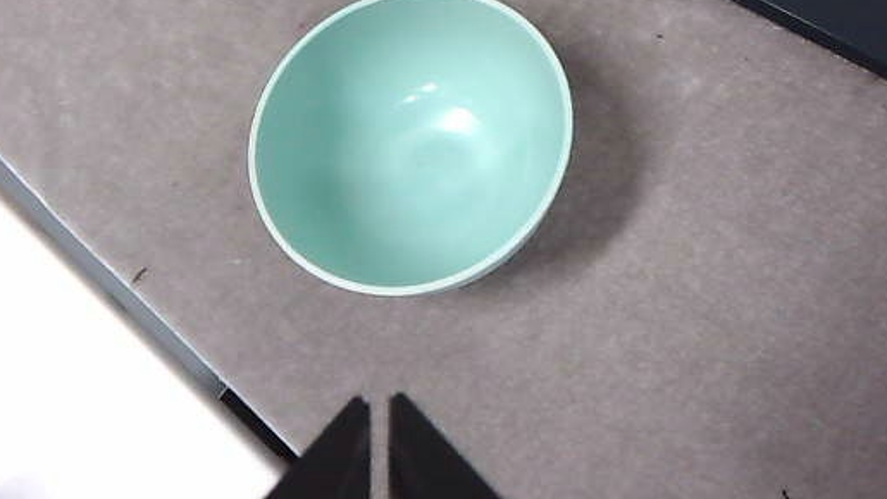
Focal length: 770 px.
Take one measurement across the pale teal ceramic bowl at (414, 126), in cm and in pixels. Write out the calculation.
Actual size ≈ 12.2 cm
Edges: (250, 141), (570, 141)
Size in pixels = 570 - 250 = 320 px
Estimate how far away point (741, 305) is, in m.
0.28
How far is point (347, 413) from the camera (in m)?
0.11
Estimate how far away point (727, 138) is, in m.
0.30
